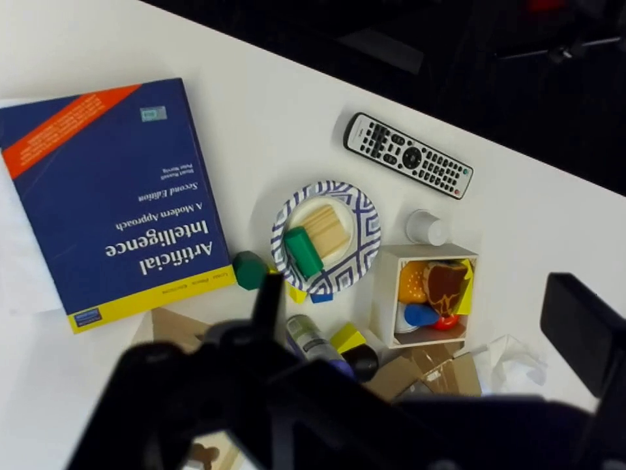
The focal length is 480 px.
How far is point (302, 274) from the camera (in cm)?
63.1
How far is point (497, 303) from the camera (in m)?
0.801
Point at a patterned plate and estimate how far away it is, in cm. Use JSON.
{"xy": [340, 275], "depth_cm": 65.8}
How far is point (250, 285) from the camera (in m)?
0.594
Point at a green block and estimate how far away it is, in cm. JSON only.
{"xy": [297, 240], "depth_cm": 60.9}
